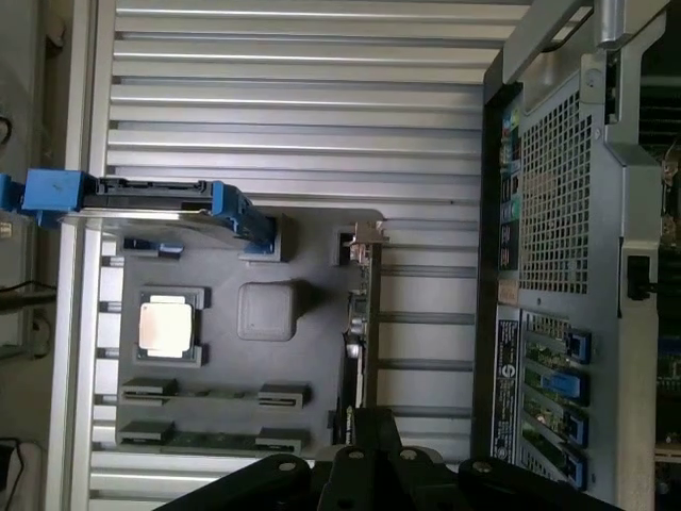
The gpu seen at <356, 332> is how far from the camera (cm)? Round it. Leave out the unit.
28

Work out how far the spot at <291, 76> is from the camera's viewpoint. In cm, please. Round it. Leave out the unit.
37

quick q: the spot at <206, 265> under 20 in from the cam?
yes

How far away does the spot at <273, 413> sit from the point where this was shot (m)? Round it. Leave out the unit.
0.34

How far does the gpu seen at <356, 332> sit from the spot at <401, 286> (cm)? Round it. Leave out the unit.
9

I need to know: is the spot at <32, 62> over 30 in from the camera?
yes

